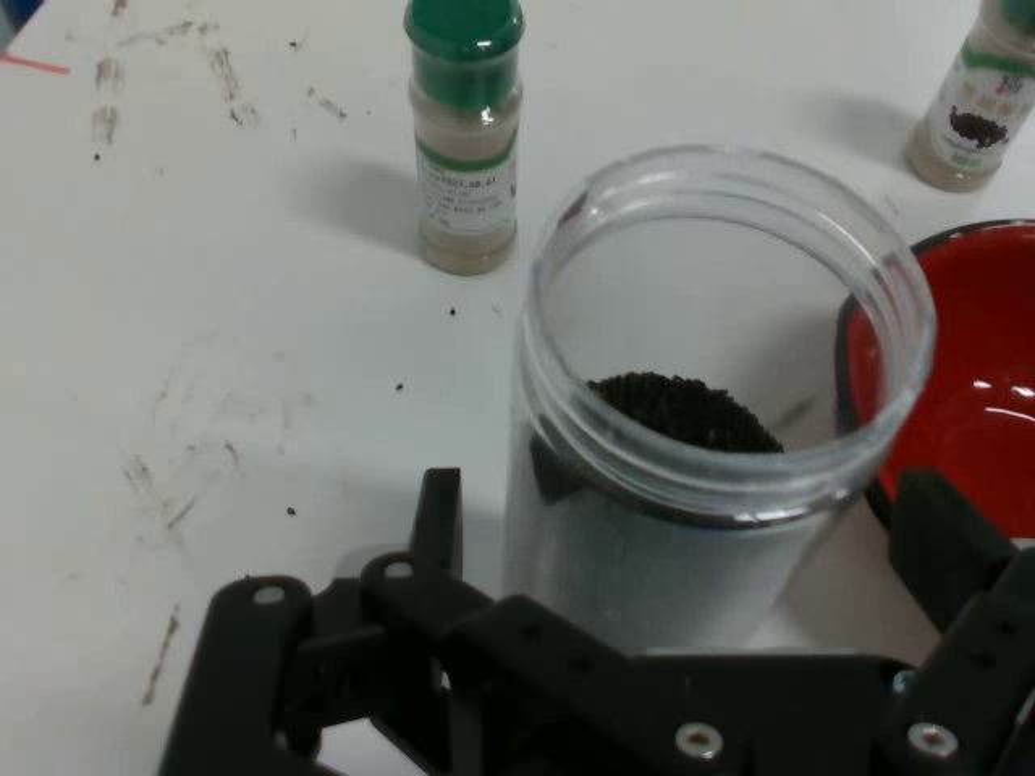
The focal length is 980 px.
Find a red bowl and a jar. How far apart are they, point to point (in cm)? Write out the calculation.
Red bowl: at (967, 429), depth ≈ 33.3 cm
Jar: at (702, 262), depth ≈ 18.6 cm
Gap across the image ≈ 12.2 cm
Depth gap = 33.3 - 18.6 = 14.7 cm
Distance = √(gap across the image² + depth gap²) = √(12.2² + 14.7²) = 19.1 cm
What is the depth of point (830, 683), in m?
0.11
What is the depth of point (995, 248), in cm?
31.7
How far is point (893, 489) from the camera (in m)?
0.27
